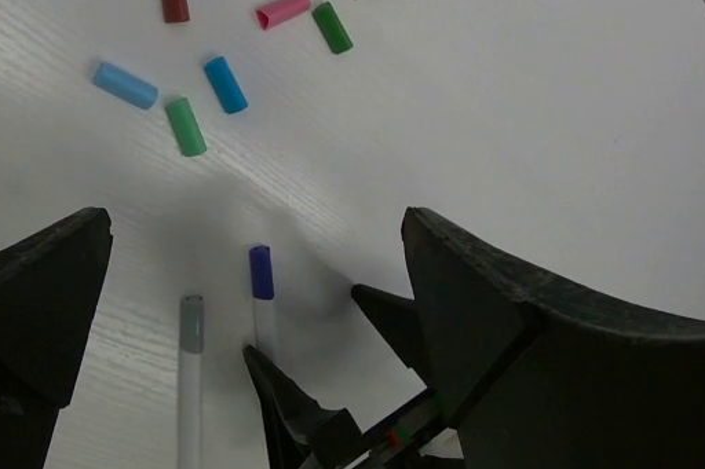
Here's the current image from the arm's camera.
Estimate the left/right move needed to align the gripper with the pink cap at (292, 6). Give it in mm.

Right 15 millimeters

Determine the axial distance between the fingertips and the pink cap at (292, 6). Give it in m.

0.176 meters

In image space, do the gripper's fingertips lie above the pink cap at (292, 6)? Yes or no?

No

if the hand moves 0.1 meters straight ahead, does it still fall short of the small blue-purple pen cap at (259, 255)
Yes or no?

No

